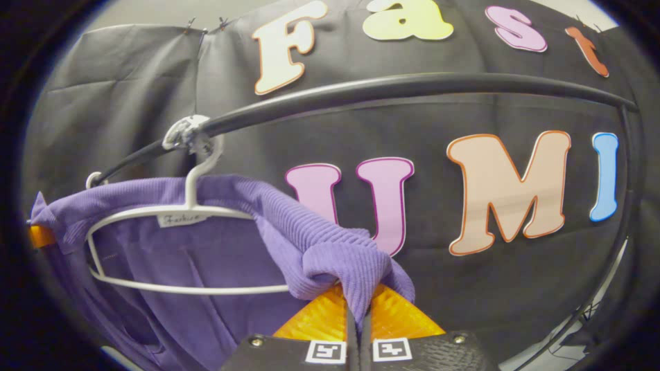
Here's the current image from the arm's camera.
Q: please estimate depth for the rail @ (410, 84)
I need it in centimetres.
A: 13.0
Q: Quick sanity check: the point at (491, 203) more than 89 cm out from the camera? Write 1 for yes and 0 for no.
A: 0
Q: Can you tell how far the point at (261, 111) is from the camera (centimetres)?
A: 15.5
